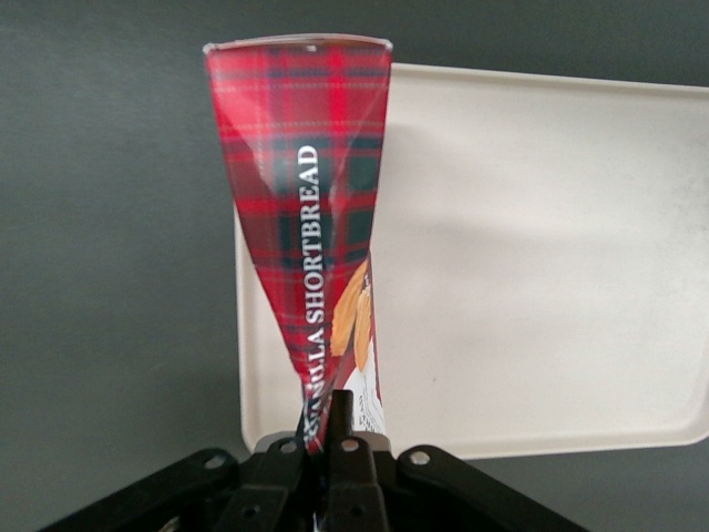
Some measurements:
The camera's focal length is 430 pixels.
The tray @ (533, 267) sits 30 centimeters from the camera.
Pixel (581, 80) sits 27 centimeters from the camera.
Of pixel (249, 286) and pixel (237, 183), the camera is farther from pixel (249, 286).
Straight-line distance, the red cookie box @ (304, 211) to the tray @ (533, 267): 24 centimeters.
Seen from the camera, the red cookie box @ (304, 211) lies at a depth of 10 centimeters.
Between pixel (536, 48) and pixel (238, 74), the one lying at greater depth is pixel (536, 48).
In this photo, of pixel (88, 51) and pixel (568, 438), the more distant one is pixel (568, 438).
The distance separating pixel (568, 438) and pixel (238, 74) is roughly 36 centimeters.
